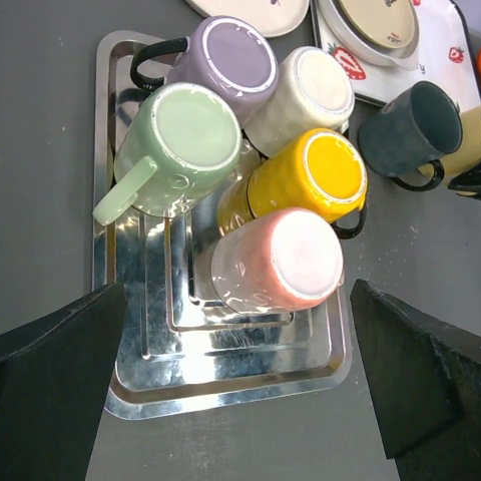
> what's the camera-frame offset from the mug at (179, 150) to the steel tray at (192, 355) (left/right, up/down, forward/back)? Give it in cm. No need to be exact.
Right 0 centimeters, down 16 centimeters, forward 6 centimeters.
> What horizontal direction, left or right, takes the handle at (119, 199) to the steel tray at (192, 355) in this picture?
Right.
> In the image, to move the steel tray at (192, 355) to the handle, is the direction down or up?
Up.
